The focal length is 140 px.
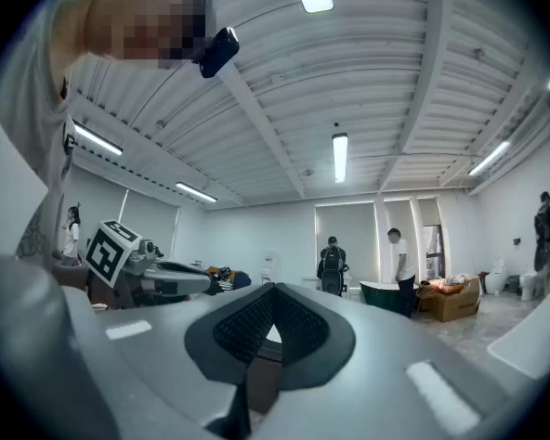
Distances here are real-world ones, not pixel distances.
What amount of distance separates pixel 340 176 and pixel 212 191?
3.36 m

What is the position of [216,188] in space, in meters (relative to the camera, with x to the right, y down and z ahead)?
(-1.446, -0.756, 3.243)

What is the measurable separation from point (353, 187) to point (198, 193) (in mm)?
3643

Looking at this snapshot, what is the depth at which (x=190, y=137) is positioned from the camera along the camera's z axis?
178.0cm

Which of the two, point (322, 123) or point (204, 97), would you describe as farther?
point (322, 123)

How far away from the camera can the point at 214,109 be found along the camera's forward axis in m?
1.33

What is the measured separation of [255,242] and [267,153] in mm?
2509

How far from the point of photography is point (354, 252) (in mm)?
3047

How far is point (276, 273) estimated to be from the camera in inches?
137.73

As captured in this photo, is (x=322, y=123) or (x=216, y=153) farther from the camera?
(x=216, y=153)

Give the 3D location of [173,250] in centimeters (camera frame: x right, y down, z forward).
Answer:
(-321.4, 96.8, 385.4)

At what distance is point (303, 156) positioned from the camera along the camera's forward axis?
220.9 cm

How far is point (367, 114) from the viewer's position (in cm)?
125.0

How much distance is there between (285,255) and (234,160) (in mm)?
2535

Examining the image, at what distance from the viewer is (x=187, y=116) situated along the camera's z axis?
138.7cm

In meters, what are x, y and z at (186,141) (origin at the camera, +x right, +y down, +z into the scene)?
(-1.427, -1.243, 1.848)

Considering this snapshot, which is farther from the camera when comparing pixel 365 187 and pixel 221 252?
pixel 221 252

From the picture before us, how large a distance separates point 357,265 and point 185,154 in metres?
4.30

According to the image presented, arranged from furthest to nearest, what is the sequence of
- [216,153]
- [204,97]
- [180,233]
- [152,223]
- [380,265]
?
1. [180,233]
2. [152,223]
3. [380,265]
4. [216,153]
5. [204,97]

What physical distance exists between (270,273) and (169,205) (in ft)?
12.36

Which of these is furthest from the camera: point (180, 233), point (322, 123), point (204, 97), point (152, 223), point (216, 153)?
point (180, 233)

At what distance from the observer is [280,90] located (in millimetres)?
1132

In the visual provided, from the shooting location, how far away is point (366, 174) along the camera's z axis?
2.51 m
